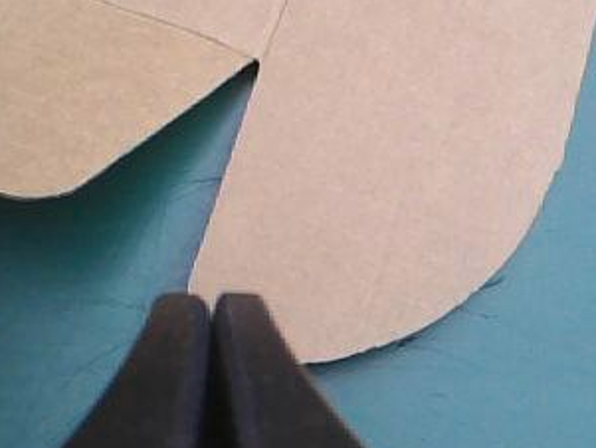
the spot at 30,0 distance from viewpoint (millimeters): 306
further back: the spot at 197,377 or the spot at 10,201: spot at 10,201
the spot at 513,159 to the spot at 10,201 straight line (millimeters): 159
real distance the spot at 99,246 to the spot at 197,377 (millimeters): 208
the spot at 513,159 camera distance (millimeters): 318
distance camera to the spot at 99,246 (millimeters): 300
the spot at 30,0 ↔ the spot at 361,294 distance (millimeters): 140
